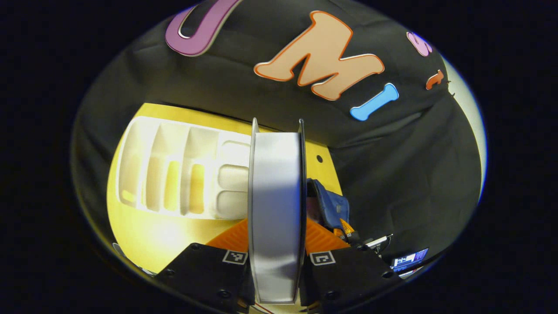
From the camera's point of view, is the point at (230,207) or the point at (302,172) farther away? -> The point at (230,207)
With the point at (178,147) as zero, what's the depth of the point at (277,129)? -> 32.0 cm
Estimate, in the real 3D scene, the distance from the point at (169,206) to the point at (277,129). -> 58.3 cm
